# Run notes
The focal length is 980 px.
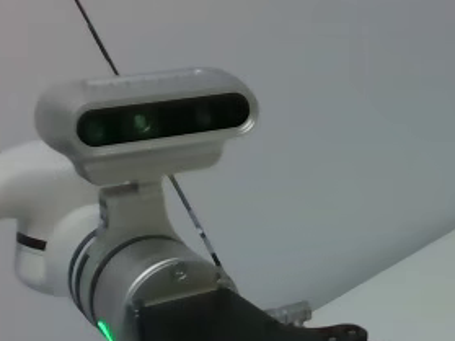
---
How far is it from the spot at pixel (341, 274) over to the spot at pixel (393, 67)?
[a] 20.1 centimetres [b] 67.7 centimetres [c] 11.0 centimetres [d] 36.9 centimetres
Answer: [a] 20.1 centimetres
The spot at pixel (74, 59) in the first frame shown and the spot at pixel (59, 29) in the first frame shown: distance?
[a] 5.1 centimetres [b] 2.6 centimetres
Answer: [b] 2.6 centimetres
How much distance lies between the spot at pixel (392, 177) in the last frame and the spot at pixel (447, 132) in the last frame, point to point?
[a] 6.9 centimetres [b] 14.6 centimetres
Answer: [a] 6.9 centimetres
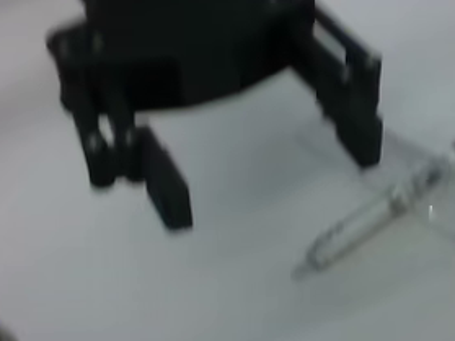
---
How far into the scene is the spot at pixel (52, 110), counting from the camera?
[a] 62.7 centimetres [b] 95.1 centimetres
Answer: [a] 62.7 centimetres
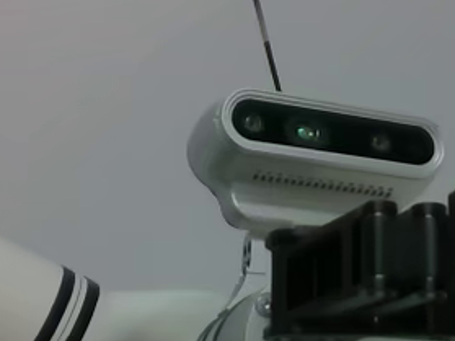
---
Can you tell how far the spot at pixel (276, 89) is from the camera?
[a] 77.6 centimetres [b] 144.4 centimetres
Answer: [a] 77.6 centimetres
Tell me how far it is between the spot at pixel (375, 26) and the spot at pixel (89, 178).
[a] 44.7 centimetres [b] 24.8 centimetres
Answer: [b] 24.8 centimetres
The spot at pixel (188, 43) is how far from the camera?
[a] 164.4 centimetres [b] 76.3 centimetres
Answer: [b] 76.3 centimetres
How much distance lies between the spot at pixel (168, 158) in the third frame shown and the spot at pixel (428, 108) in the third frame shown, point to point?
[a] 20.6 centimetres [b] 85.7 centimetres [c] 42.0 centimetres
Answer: [a] 20.6 centimetres
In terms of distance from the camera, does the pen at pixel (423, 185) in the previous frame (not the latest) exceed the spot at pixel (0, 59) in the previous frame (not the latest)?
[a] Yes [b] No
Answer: [b] No
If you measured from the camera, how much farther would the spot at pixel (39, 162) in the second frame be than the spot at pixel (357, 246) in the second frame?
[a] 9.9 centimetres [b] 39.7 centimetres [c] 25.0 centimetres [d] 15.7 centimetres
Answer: [d] 15.7 centimetres
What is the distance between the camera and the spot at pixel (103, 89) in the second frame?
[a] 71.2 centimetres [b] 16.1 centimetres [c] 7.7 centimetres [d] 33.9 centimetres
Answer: [d] 33.9 centimetres
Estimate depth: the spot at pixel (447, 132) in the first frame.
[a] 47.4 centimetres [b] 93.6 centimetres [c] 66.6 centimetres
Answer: [b] 93.6 centimetres
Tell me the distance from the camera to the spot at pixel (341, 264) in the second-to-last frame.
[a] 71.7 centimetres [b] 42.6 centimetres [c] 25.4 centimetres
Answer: [b] 42.6 centimetres
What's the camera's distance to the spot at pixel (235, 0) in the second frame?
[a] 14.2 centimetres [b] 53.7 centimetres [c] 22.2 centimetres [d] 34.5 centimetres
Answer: [d] 34.5 centimetres
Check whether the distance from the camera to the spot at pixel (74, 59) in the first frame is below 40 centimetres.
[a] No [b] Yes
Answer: [a] No
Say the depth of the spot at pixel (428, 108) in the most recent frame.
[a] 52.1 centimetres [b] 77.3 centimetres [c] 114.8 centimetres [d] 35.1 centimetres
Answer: [b] 77.3 centimetres
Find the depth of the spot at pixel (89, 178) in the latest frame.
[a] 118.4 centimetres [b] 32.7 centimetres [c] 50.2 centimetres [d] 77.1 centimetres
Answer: [d] 77.1 centimetres
